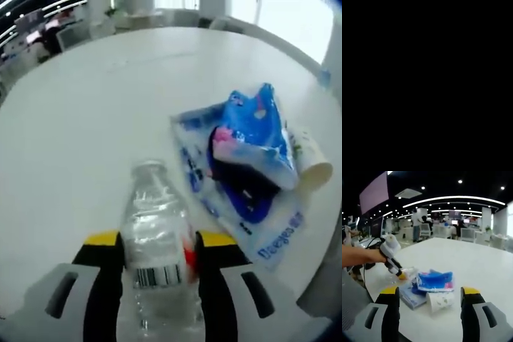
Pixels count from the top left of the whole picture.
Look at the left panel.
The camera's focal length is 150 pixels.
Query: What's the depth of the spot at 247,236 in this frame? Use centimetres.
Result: 13.0
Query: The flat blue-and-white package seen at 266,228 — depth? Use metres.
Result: 0.137
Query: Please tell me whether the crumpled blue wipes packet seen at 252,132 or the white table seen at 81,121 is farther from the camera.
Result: white table
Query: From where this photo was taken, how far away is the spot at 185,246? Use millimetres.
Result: 86
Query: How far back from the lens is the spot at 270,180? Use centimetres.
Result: 12.5
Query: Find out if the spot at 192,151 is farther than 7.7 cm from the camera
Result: Yes.
